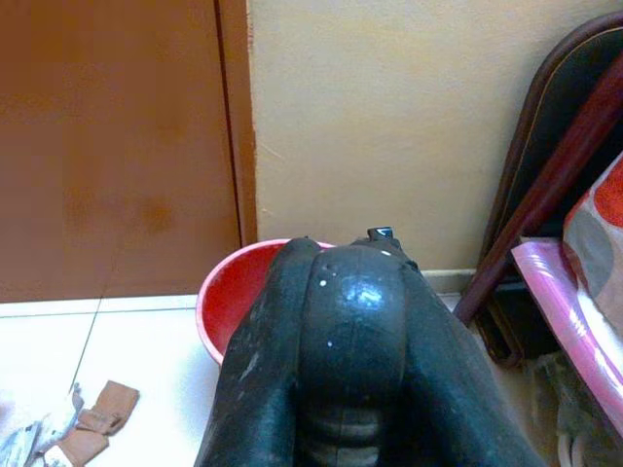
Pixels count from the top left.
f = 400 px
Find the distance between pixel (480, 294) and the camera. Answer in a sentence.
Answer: Seen from the camera, pixel (480, 294) lies at a depth of 81cm.
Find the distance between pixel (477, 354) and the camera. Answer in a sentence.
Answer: Seen from the camera, pixel (477, 354) lies at a depth of 7cm.
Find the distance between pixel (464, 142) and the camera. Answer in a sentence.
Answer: Seen from the camera, pixel (464, 142) lies at a depth of 66cm.
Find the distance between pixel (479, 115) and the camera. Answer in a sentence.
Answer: Seen from the camera, pixel (479, 115) lies at a depth of 63cm.
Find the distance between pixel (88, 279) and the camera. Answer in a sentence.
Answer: Seen from the camera, pixel (88, 279) lies at a depth of 86cm.
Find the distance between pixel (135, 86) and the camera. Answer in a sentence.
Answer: Seen from the camera, pixel (135, 86) lies at a depth of 55cm.
